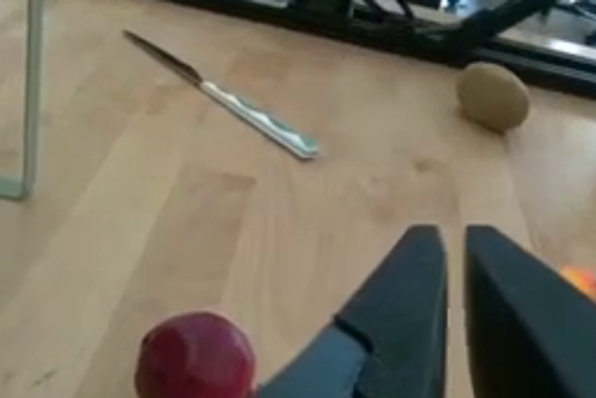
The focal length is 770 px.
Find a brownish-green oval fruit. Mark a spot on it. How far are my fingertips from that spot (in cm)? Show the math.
Where the fingertips would meet: at (448, 251), depth ~ 11.0 cm
Brownish-green oval fruit: at (491, 88), depth ~ 65.1 cm
Forward = object depth - fingertip depth = 65.1 - 11.0 = 54.1 cm
Right of the fingertips ~ 8.6 cm
Down from the fingertips ~ -4.4 cm
Distance = sqrt(forward**2 + right**2 + down**2) = sqrt(54.1**2 + 8.6**2 + (-4.4)**2) = 55.0 cm
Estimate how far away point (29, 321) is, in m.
0.350
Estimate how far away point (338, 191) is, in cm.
51.6
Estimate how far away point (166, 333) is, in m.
0.312
